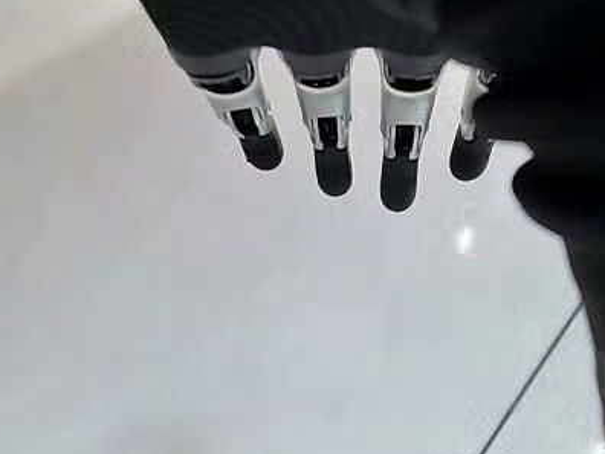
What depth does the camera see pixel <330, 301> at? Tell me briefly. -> Roughly 0.652m.
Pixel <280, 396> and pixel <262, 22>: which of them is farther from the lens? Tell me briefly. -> That would be pixel <280, 396>.
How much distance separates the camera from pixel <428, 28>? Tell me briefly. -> The camera is 0.068m from pixel <428, 28>.
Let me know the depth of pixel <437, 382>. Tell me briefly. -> It's about 0.574m away.
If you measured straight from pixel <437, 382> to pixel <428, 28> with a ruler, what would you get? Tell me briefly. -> Around 0.576m, point to point.
